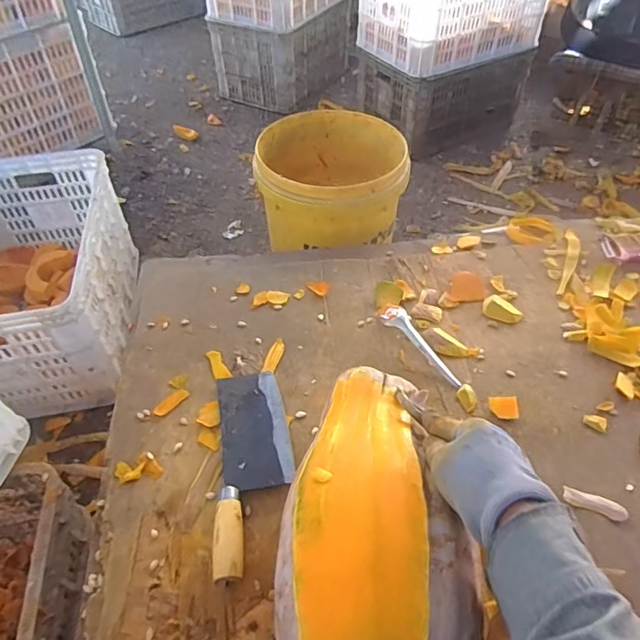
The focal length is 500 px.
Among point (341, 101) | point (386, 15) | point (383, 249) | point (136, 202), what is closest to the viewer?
point (383, 249)

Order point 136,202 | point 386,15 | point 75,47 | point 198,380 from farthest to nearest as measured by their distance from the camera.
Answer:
point 136,202
point 386,15
point 75,47
point 198,380

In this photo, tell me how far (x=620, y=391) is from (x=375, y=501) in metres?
0.46

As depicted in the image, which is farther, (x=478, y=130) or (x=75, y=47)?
(x=478, y=130)

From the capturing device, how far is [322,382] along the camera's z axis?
2.228 ft

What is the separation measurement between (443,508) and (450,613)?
0.274 ft

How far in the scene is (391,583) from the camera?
360mm

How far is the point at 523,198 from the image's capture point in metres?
1.53

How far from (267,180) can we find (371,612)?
765 mm

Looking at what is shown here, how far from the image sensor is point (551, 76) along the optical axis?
189.7 cm

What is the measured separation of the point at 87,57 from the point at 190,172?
490mm

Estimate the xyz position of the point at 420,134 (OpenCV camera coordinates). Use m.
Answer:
(0.327, -0.605, 1.619)

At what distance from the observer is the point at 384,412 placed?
50.6 centimetres

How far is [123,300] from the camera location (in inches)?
45.95

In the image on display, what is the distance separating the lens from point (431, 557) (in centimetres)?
38.0

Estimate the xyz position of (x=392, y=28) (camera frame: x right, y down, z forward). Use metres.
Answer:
(0.217, -0.866, 1.478)

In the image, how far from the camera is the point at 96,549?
1.797ft

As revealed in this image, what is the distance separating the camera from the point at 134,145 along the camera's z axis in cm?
196.2

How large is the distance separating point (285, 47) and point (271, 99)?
0.25 m

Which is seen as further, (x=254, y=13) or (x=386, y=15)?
(x=254, y=13)

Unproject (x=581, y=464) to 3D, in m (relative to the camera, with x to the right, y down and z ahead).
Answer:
(0.322, 0.178, 0.611)

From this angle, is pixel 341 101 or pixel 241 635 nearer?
pixel 241 635

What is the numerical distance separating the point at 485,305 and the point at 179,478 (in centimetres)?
50.7
